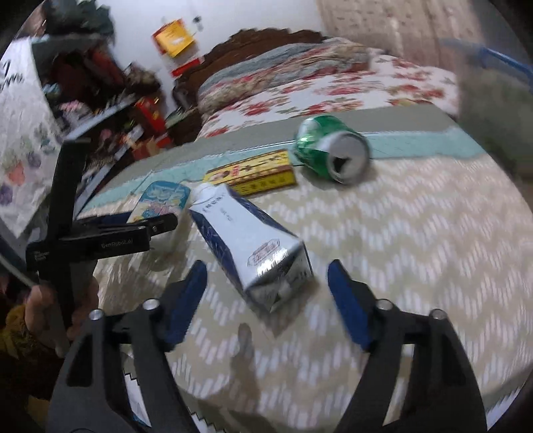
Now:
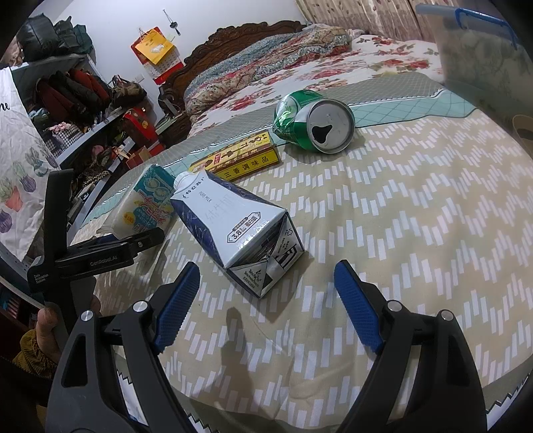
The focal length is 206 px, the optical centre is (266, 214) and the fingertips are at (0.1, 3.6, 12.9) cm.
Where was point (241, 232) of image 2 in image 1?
[260, 257]
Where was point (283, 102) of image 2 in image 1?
[305, 124]
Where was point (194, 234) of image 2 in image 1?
[212, 249]
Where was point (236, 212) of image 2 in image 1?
[256, 236]
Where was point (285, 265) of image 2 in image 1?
[295, 285]
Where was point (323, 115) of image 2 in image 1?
[343, 147]
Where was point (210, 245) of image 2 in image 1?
[231, 264]
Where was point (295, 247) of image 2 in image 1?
[305, 270]
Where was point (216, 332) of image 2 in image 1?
[226, 338]
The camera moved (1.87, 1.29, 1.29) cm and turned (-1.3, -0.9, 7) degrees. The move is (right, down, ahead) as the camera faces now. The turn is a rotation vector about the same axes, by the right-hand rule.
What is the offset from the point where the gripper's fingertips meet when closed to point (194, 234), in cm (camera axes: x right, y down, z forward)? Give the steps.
In image 1: (212, 249)
Lens distortion: too large to triangulate
Estimated depth ≈ 13.4 cm
Right of the camera ≈ -4.9 cm
Down from the camera ≈ 1.4 cm
From the fingertips = (right, down, depth) - fingertips = (-4.9, 1.4, 13.4) - (0.1, 3.6, 12.9) = (-5.0, -2.2, 0.5) cm
Between the fingers? no
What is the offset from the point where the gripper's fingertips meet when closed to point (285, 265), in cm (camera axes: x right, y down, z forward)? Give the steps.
In image 1: (295, 285)
Lens distortion: too large to triangulate
Estimated depth ≈ 12.9 cm
Right of the camera = (x - centre x) · depth / focal length = (285 - 266) · 12.9 / 206 = 1.2 cm
Down from the camera = (y - centre y) · depth / focal length = (265 - 214) · 12.9 / 206 = 3.2 cm
From the fingertips = (right, down, depth) - fingertips = (1.2, 3.2, 12.9) - (0.1, 3.6, 12.9) = (1.1, -0.4, 0.0) cm
Between the fingers? yes
